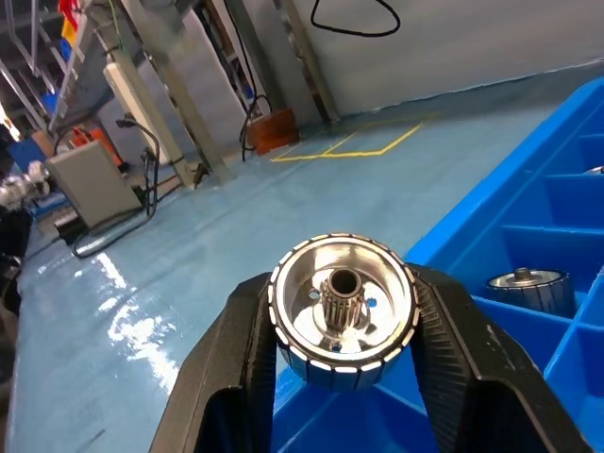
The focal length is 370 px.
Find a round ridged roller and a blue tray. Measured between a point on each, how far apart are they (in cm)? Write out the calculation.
Round ridged roller: at (344, 313), depth ≈ 8.1 cm
Blue tray: at (511, 217), depth ≈ 19.1 cm
Difference across the image ≈ 10.2 cm
Depth difference = 19.1 - 8.1 = 11.0 cm
Total distance = sqrt(difference across the image^2 + depth difference^2) = sqrt(10.2^2 + 11.0^2) = 15.0 cm
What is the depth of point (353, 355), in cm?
7.7
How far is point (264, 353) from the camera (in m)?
0.076
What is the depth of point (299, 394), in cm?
11.7
